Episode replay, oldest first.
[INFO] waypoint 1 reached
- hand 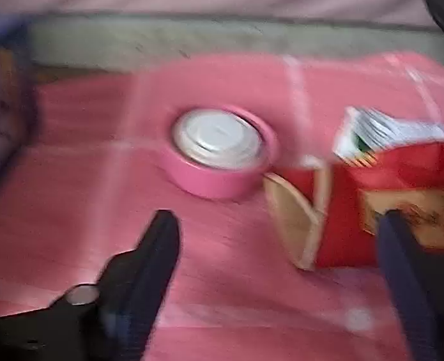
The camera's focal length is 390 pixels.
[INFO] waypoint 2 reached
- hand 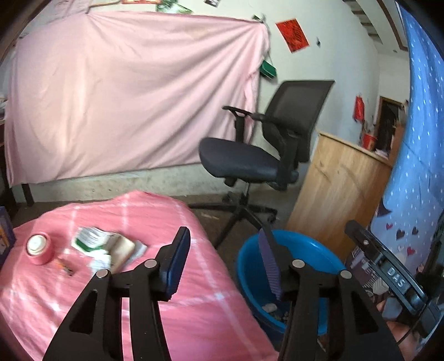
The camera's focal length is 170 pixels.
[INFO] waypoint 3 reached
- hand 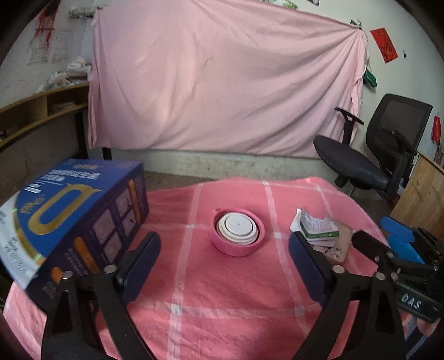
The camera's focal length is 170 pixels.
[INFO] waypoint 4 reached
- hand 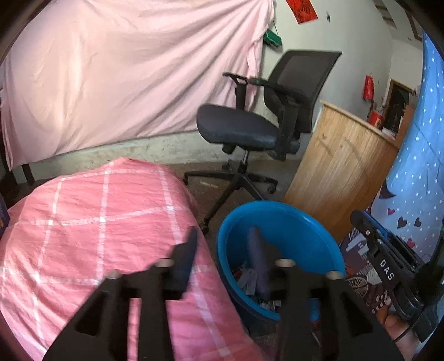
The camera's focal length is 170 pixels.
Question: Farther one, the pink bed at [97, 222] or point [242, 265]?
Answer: point [242, 265]

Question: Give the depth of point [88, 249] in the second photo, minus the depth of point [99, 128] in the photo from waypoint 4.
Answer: -64.2 centimeters

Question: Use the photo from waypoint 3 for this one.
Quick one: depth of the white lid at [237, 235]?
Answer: ~16.4 centimeters

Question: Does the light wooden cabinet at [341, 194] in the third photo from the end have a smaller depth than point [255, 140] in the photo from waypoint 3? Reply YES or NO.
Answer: YES

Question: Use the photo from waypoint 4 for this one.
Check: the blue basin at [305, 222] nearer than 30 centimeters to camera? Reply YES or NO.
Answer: NO

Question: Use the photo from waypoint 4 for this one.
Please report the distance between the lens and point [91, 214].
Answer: ~19.6 centimeters

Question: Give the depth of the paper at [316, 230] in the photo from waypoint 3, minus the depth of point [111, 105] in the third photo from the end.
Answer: -57.7 centimeters

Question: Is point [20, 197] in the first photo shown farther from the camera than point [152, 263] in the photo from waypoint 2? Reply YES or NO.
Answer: YES

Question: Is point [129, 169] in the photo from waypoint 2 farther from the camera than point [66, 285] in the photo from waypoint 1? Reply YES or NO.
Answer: YES

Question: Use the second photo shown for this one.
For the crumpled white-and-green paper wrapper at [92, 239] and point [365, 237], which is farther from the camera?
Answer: the crumpled white-and-green paper wrapper at [92, 239]

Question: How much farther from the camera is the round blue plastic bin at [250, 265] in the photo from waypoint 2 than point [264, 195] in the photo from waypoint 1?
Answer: 12.6 centimeters

